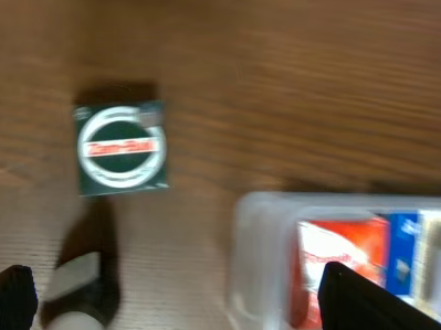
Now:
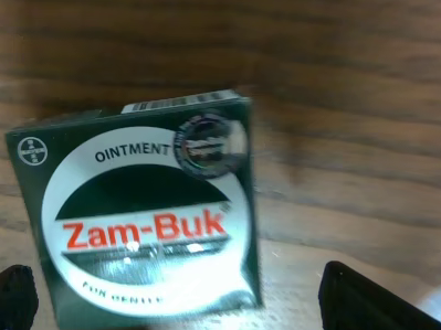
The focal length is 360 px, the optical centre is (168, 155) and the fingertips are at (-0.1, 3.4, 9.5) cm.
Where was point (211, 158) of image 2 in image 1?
[149, 119]
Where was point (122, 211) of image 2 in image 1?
[112, 139]
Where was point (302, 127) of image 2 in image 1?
[183, 121]
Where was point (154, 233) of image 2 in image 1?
[125, 148]
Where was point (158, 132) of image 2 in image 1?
[130, 109]
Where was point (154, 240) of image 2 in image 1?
[125, 151]
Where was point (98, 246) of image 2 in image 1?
[102, 154]
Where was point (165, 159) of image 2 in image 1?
[131, 119]
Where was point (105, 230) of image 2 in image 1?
[106, 146]
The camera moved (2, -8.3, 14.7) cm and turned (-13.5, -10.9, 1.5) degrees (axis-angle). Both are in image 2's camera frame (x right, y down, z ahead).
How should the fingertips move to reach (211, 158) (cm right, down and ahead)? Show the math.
In image 1: (149, 119)
Lens distortion: small
With the camera's turn undone = (149, 119) rotated by (13.5, 10.9, -1.5) degrees = (217, 28)
Disparity in y = 28 - 158 = -130 px
Pixels from centre = 28 - 155 = -127 px
Depth = (focal length · move down - pixels from centre · move ahead) / disparity = (360 · (-8.3) - (-127) · 14.7) / (-130) = (-2988 - (-1866.9)) / (-130) = -1121.1 / (-130) = 8.6 cm
Right of the camera = (x - centre x) · depth / focal length = (211 - 168) · 8.6 / 360 = 1.0 cm
Down from the camera = (y - centre y) · depth / focal length = (158 - 155) · 8.6 / 360 = 0.1 cm
From the fingertips = (right, down, depth) - fingertips = (1.0, 0.1, 8.6) - (-0.1, 3.4, 9.5) = (1.1, -3.3, -0.9) cm
Between the fingers? no
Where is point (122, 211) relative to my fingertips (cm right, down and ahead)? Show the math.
In image 1: (112, 139)
Lens distortion: small
With the camera's turn undone = (112, 139) rotated by (13.5, 10.9, -1.5) degrees = (179, 53)
Disparity in y = 53 - 211 = -158 px
Pixels from centre = 53 - 155 = -102 px
Depth = (focal length · move down - pixels from centre · move ahead) / disparity = (360 · (-8.3) - (-102) · 14.7) / (-158) = (-2988 - (-1499.4)) / (-158) = -1488.6 / (-158) = 9.4 cm
Right of the camera = (x - centre x) · depth / focal length = (122 - 168) · 9.4 / 360 = -1.2 cm
Down from the camera = (y - centre y) · depth / focal length = (211 - 155) · 9.4 / 360 = 1.5 cm
From the fingertips = (right, down, depth) - fingertips = (-1.2, 1.5, 9.4) - (-0.1, 3.4, 9.5) = (-1.1, -1.9, -0.1) cm
Between the fingers? maybe
